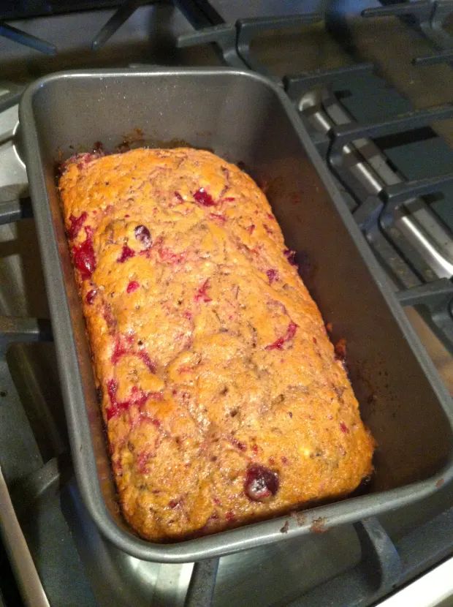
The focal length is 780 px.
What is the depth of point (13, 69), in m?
0.457
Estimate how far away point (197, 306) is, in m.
0.357
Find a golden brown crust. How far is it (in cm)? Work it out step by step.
Position in the image: (206, 347)
Endpoints: (130, 151), (270, 514)
Apparent size = √((270 − 130)² + (514 − 151)²) = 389 px
Actual size ≈ 17.5 cm
Distance = focal length × actual size / apparent size = 780 × 17.5 / 389 = 35.1 cm
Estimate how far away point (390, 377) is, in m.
0.346
